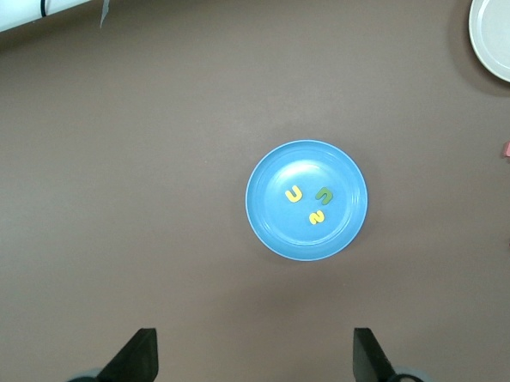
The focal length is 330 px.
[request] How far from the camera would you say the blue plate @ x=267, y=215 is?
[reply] It's 56.1cm away.
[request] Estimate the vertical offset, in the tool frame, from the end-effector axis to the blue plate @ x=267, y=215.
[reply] Roughly 1.7cm up.
